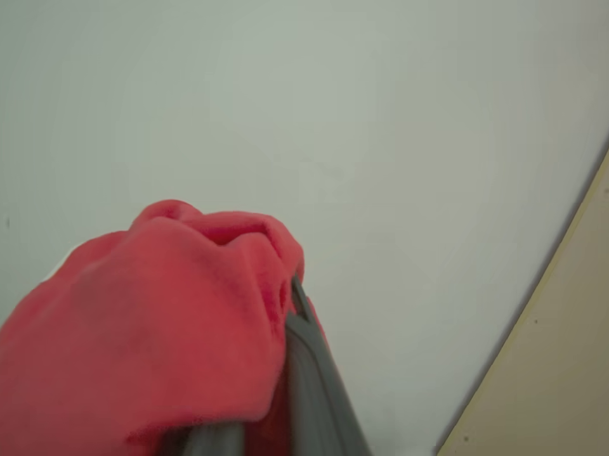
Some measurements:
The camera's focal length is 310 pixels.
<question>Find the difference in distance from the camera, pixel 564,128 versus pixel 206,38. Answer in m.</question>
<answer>0.176 m.</answer>
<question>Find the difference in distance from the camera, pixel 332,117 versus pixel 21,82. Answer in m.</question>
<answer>0.146 m.</answer>
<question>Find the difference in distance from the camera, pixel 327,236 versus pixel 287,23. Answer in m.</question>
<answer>0.088 m.</answer>
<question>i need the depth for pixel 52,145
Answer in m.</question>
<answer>0.337 m.</answer>
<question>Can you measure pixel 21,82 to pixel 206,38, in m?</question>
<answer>0.217 m.</answer>
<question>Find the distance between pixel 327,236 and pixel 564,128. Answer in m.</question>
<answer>0.448 m.</answer>
